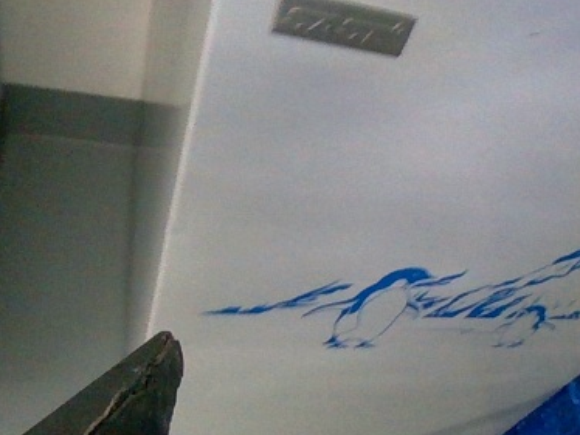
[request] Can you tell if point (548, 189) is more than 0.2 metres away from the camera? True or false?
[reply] true
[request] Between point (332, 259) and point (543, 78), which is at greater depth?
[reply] point (332, 259)
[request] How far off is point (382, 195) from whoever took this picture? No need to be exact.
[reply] 0.36 metres
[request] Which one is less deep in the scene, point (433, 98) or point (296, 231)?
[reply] point (433, 98)
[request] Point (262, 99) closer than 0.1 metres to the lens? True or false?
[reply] false
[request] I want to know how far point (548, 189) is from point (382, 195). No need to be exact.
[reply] 0.11 metres
